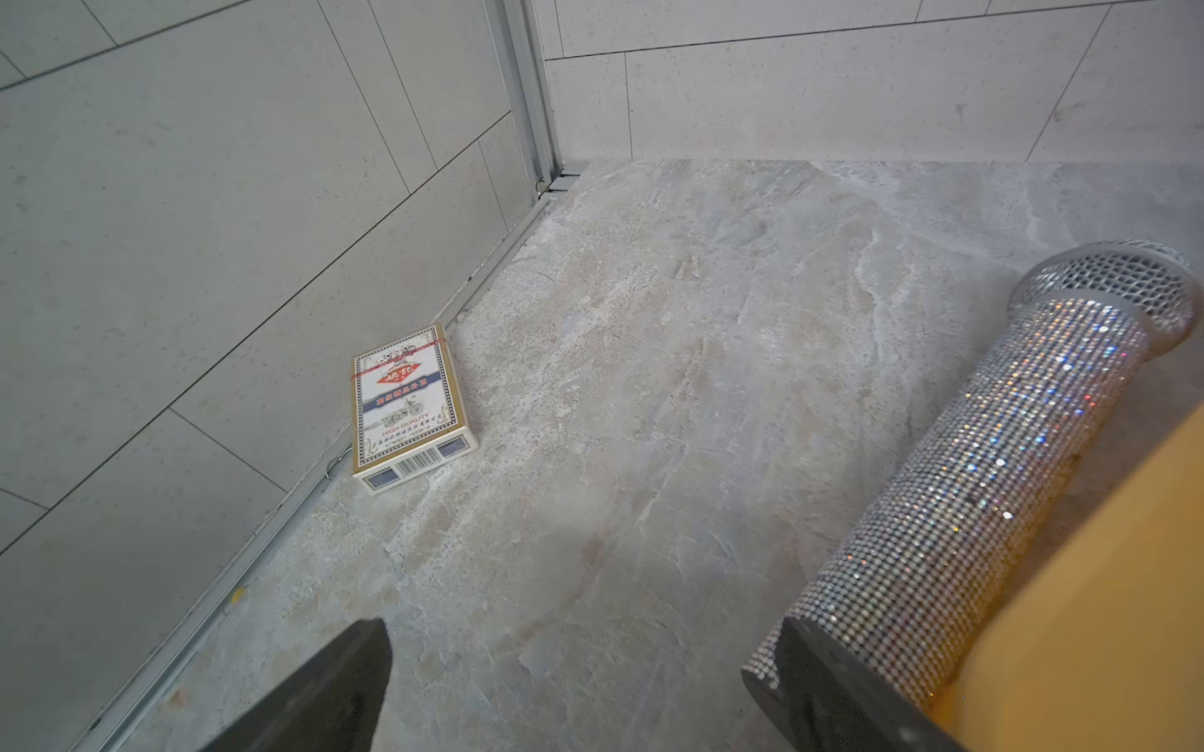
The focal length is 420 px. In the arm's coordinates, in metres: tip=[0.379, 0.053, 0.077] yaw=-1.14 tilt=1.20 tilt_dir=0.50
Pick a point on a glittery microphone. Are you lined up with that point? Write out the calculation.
Glittery microphone: pixel (900, 596)
Where the gripper would land if lowered vertically: (619, 688)
Offset right in the picture ≈ 0.084 m
Offset up in the picture ≈ 0.013 m
Picture right, in the arm's axes = (cos(yaw), sin(yaw)) = (cos(-1.14), sin(-1.14)) = (0.418, -0.909)
Picture up, in the arm's axes = (-sin(yaw), cos(yaw)) = (0.909, 0.418)
Move = offset right × picture right + offset up × picture up = 0.084 × (0.418, -0.909) + 0.013 × (0.909, 0.418) = (0.047, -0.071) m
Target = tip + move = (0.379, 0.053) + (0.047, -0.071) = (0.426, -0.018) m
Distance to move = √(0.047² + (-0.071)²) = 0.085 m
Lined up (within 0.02 m)? 0.085 ≥ 0.02, so no
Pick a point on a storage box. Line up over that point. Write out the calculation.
Storage box: pixel (411, 421)
Where the gripper would land if lowered vertically: (619, 688)
Offset right in the picture ≈ -0.099 m
Offset up in the picture ≈ 0.109 m
Picture right, in the arm's axes = (cos(yaw), sin(yaw)) = (cos(-1.14), sin(-1.14)) = (0.418, -0.909)
Picture up, in the arm's axes = (-sin(yaw), cos(yaw)) = (0.909, 0.418)
Move = offset right × picture right + offset up × picture up = -0.099 × (0.418, -0.909) + 0.109 × (0.909, 0.418) = (0.058, 0.136) m
Target = tip + move = (0.379, 0.053) + (0.058, 0.136) = (0.437, 0.189) m
Distance to move = √(0.058² + 0.136²) = 0.148 m
Lined up before moving (within 0.02 m)? 0.148 ≥ 0.02, so no
